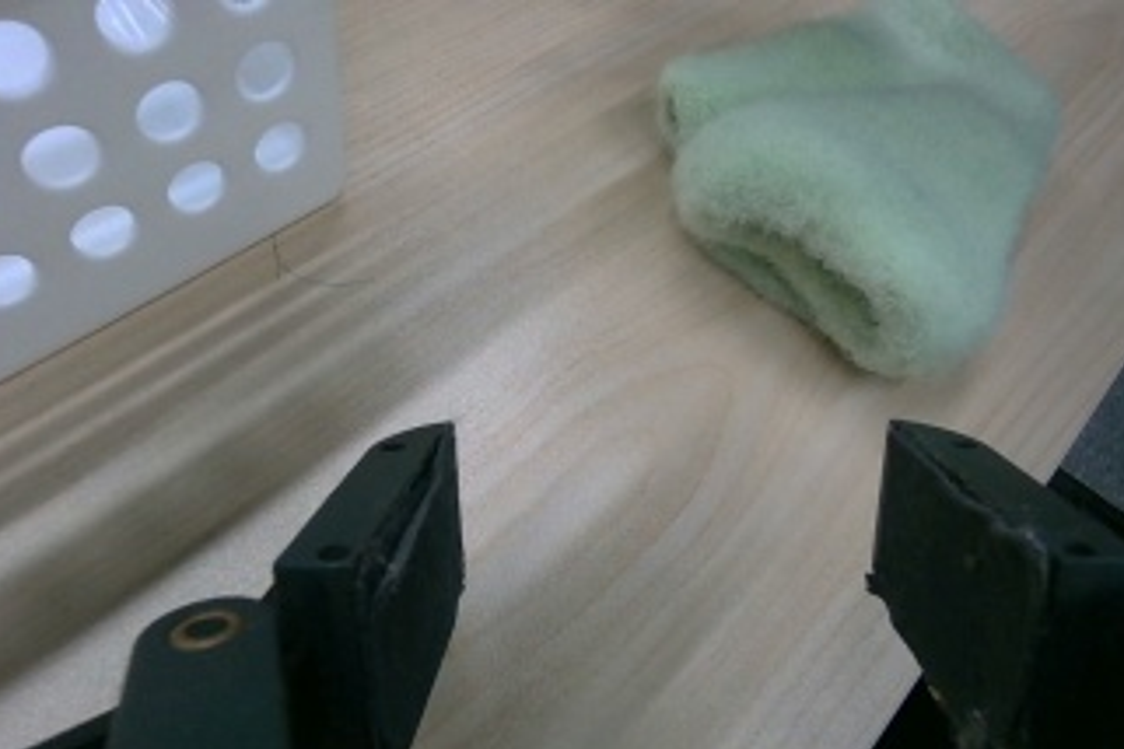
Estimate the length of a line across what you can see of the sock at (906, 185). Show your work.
True span ≈ 7.6 cm
Edge pixels: (723, 49), (1010, 262)
Apparent span = √((1010 - 723)² + (262 - 49)²) = 357 px
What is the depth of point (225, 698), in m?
0.056
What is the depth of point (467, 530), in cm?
12.6
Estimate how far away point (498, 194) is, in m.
0.160
